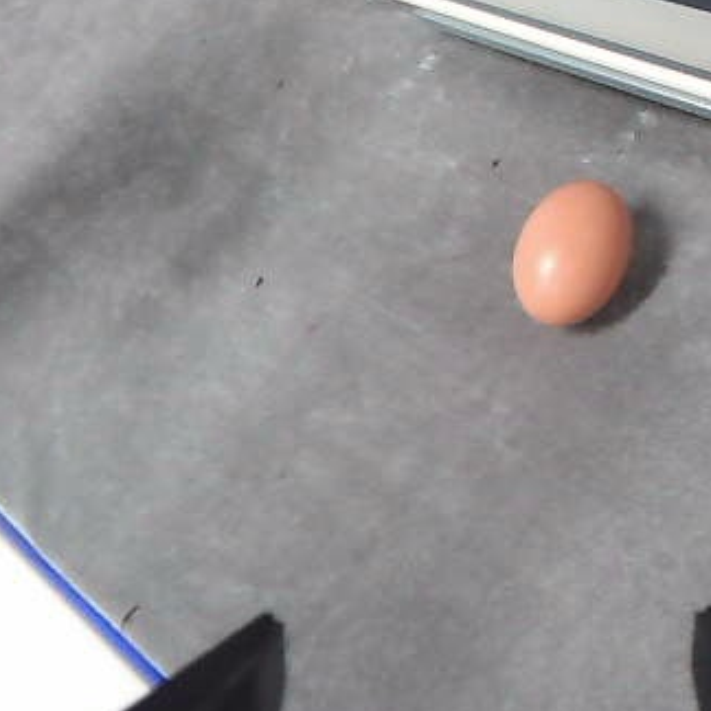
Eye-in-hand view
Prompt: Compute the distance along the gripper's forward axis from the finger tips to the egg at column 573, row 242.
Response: 25.6 centimetres

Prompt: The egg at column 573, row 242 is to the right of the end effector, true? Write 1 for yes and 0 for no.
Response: 1

